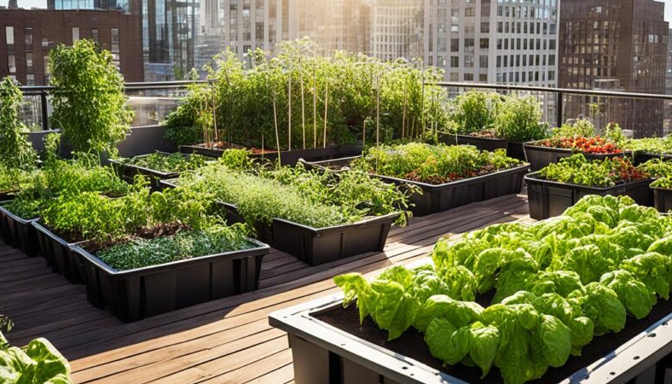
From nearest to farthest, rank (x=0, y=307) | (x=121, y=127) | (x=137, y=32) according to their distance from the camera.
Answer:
1. (x=0, y=307)
2. (x=121, y=127)
3. (x=137, y=32)

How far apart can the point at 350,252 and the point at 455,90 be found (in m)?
6.21

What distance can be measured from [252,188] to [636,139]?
5.42 metres

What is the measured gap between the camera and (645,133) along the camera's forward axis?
8.86m

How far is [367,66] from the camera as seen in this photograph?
956 cm

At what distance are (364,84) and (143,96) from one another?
2.92m

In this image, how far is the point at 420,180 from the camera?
6937 millimetres

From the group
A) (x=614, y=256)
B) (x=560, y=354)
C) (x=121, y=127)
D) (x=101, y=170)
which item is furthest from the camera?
(x=121, y=127)

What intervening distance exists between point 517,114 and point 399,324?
705 centimetres

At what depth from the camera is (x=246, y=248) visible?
453 centimetres

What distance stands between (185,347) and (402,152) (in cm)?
428

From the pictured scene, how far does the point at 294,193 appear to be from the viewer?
5.59m

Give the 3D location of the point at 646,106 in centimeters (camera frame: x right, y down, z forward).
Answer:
(428, -118, 962)

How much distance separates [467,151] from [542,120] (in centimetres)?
253

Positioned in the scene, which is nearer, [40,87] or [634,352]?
[634,352]

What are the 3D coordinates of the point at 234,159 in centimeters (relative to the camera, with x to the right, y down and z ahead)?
(-95, -31, 668)

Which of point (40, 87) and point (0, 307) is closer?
point (0, 307)

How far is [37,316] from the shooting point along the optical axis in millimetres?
4171

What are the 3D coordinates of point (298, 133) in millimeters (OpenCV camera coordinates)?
(-455, -705, 8562)

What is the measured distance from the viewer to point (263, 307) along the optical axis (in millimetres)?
4306

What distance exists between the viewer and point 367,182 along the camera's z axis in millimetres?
5822

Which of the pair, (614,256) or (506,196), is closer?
(614,256)

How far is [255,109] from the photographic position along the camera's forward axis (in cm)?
865
